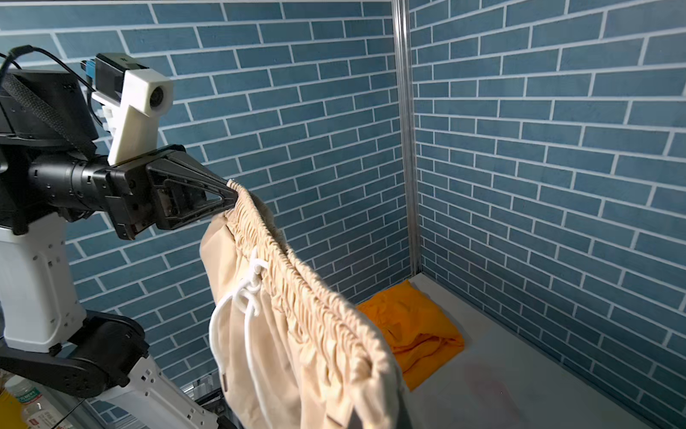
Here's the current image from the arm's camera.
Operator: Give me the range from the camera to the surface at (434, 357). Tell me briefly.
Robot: Roughly 737 mm from the viewpoint.
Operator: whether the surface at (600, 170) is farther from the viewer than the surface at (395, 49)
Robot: no
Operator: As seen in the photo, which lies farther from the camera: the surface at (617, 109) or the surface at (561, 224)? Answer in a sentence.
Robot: The surface at (561, 224) is deeper.
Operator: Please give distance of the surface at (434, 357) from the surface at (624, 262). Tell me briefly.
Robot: Best guess: 469 mm.
